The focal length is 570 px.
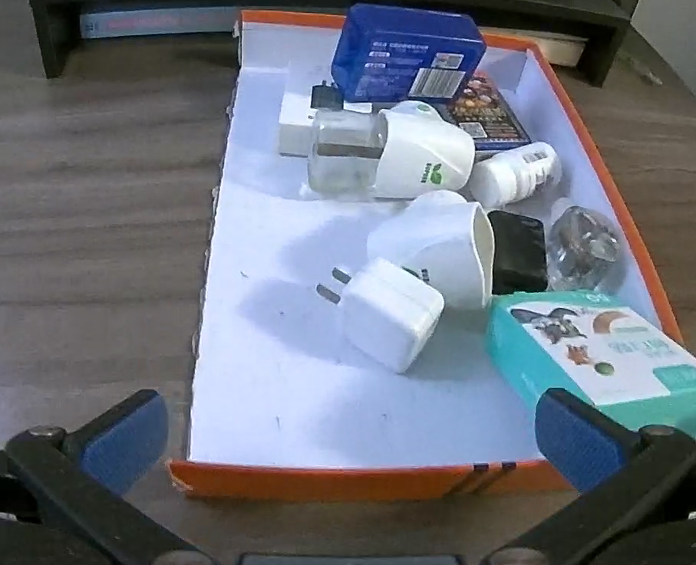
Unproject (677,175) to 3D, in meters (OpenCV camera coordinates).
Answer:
(0.271, -0.087, 0.409)

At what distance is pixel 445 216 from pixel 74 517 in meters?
0.214

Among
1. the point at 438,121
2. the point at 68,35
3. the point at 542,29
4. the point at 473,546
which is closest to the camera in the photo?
the point at 473,546

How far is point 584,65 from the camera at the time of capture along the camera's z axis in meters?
0.476

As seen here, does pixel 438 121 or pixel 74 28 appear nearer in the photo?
pixel 438 121

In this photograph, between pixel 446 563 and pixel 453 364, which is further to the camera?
pixel 453 364

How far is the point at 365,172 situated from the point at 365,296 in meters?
0.095

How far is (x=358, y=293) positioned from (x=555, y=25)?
0.350 meters

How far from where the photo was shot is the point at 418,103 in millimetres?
335

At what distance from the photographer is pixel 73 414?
0.237m

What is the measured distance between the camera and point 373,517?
0.226 m

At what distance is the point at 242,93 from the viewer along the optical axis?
1.284ft

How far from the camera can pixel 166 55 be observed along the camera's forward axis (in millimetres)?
419

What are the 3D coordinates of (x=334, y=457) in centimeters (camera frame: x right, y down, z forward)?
(-0.6, 7.6, 24.1)

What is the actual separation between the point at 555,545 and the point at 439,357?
21.3 cm

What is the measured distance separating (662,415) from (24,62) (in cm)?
50.4

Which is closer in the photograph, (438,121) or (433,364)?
(433,364)

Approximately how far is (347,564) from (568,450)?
72 mm

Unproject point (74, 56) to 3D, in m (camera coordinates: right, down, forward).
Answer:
(-0.228, -0.186, 0.410)

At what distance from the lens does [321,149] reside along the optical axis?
0.307 meters

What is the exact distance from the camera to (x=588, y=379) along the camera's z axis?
19.9 cm

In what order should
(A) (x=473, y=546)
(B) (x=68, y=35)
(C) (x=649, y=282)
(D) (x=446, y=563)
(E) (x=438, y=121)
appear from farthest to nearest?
(B) (x=68, y=35), (E) (x=438, y=121), (C) (x=649, y=282), (A) (x=473, y=546), (D) (x=446, y=563)

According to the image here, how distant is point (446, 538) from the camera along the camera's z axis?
223mm
